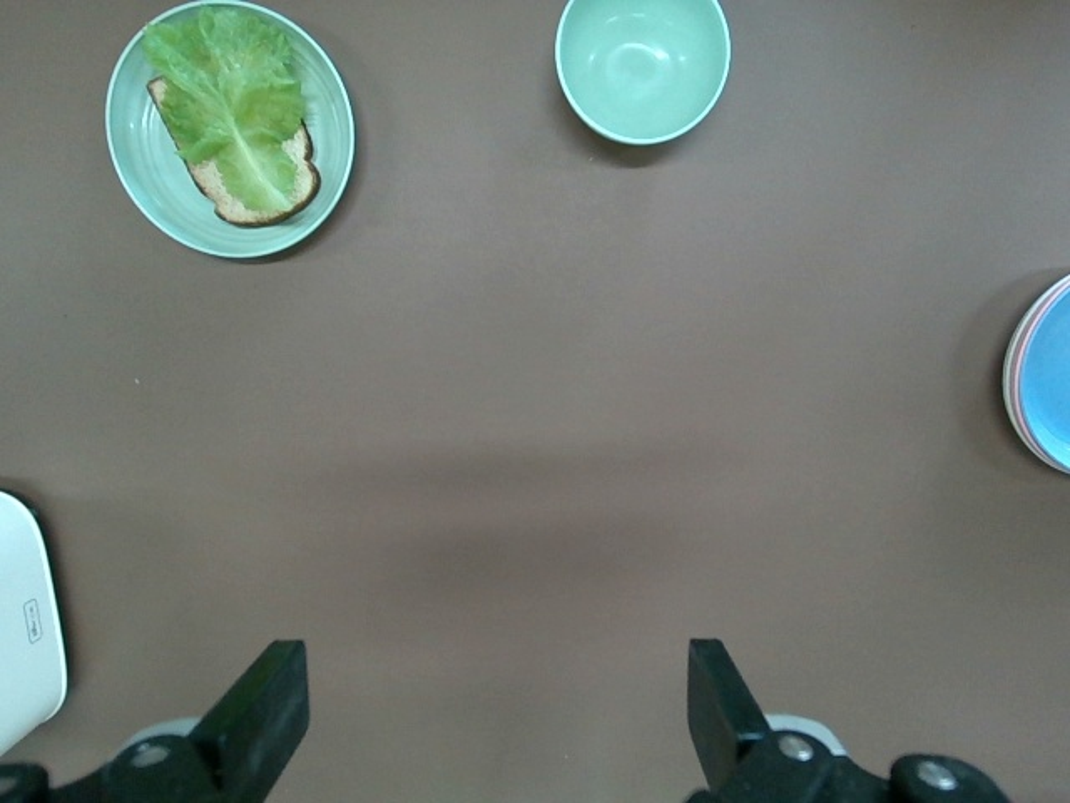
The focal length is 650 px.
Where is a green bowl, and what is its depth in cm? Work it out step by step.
Location: (641, 62)
Opposite edges: (557, 72), (728, 72)
Size in pixels = 728 - 557 = 171 px
Real size: about 13.2 cm
Distance = focal length * real size / size in pixels = 650 * 13.2 / 171 = 50.2 cm
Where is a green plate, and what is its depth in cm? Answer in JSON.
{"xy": [157, 183], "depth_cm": 53.6}
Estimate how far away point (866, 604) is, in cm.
62.3
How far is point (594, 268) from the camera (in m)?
0.569
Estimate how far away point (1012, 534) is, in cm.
61.5
